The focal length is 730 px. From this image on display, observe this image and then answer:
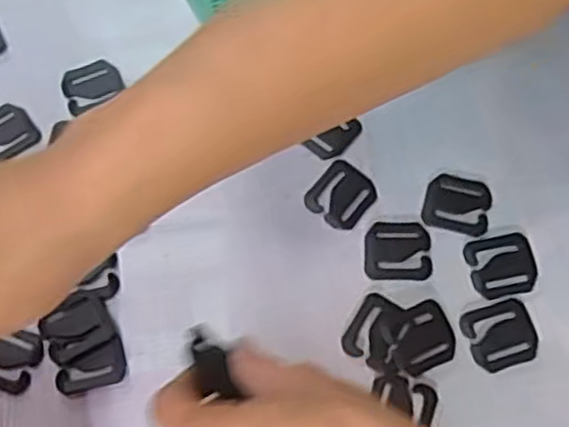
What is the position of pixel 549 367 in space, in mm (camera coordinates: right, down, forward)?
(146, 84, 416)

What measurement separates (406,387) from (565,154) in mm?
173

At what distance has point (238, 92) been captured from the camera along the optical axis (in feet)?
0.734

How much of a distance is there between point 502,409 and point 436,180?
5.35 inches

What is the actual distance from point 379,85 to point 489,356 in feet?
0.741

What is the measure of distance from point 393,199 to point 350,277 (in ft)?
0.182

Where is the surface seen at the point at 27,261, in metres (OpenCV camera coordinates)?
(-0.078, 0.015, 0.220)

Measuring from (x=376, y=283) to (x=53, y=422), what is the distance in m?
0.197

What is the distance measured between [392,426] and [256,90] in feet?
0.406

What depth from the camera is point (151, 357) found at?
0.418 metres

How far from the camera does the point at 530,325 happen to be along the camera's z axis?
1.388ft

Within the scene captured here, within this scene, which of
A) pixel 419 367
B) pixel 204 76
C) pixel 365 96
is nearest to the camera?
pixel 204 76

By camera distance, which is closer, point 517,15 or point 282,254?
point 517,15

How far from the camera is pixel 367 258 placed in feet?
1.432

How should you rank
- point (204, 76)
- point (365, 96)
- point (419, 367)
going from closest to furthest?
point (204, 76), point (365, 96), point (419, 367)

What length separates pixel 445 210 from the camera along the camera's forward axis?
446mm

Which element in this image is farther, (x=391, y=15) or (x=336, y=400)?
(x=336, y=400)

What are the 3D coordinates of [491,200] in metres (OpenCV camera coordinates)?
(0.125, -0.008, 0.449)

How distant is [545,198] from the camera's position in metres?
0.448

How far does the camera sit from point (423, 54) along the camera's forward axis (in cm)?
24.7

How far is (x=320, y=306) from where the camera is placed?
0.428m

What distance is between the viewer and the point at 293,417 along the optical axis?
26.5 cm

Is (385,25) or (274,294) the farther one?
(274,294)
